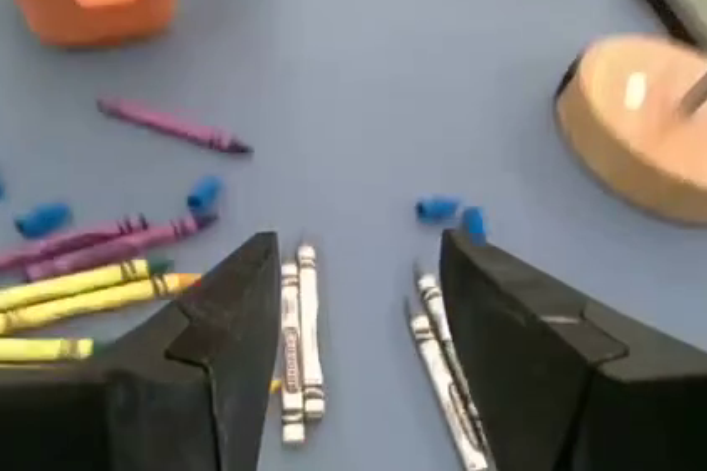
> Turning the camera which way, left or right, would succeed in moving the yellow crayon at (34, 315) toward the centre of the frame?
left
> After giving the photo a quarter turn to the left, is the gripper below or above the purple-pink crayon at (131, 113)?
above
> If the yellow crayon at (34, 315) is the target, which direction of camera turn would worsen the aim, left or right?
right
